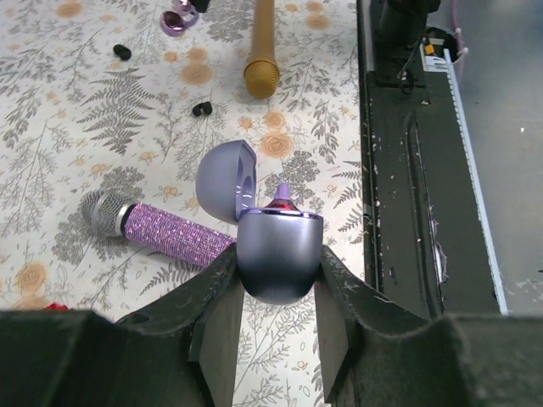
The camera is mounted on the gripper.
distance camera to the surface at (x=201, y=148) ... 0.465 m.
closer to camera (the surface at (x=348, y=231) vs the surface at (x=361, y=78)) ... The surface at (x=348, y=231).
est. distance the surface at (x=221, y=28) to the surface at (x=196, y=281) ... 0.570 m.
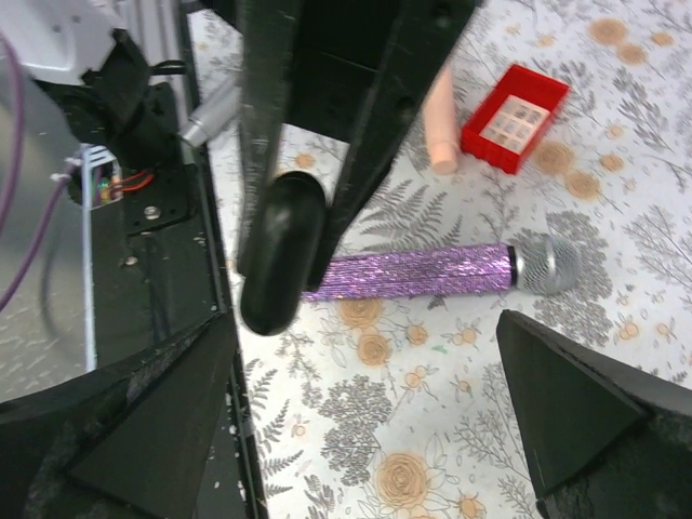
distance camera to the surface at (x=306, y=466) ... 0.374 m.
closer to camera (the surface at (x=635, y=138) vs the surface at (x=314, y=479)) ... The surface at (x=314, y=479).
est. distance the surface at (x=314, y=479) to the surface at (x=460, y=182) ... 0.298 m.
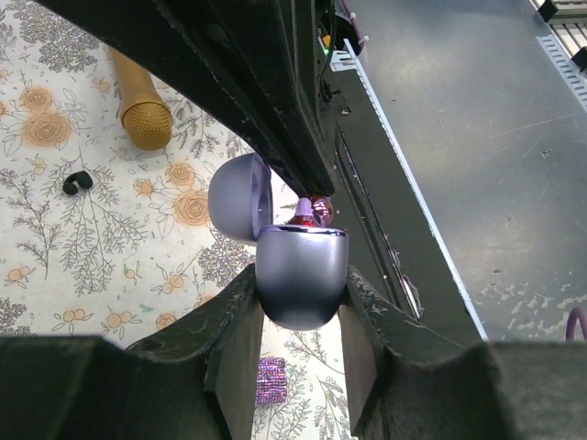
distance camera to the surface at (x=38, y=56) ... 0.445 m.
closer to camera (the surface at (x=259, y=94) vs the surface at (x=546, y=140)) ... The surface at (x=259, y=94).
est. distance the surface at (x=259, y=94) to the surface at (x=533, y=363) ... 0.098 m.
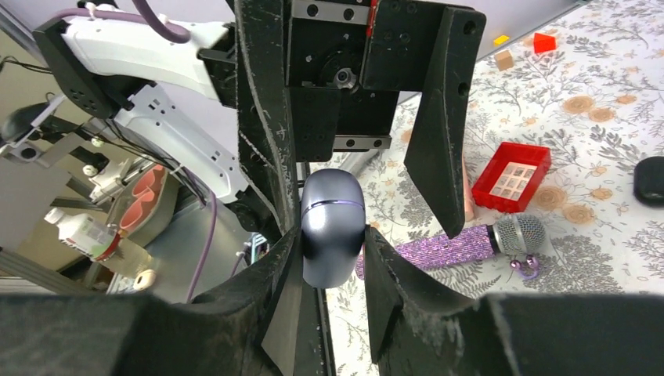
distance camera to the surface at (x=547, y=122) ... 0.515 m.
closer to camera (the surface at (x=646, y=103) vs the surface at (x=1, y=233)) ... The surface at (x=646, y=103).
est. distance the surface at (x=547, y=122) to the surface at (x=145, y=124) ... 0.583 m.
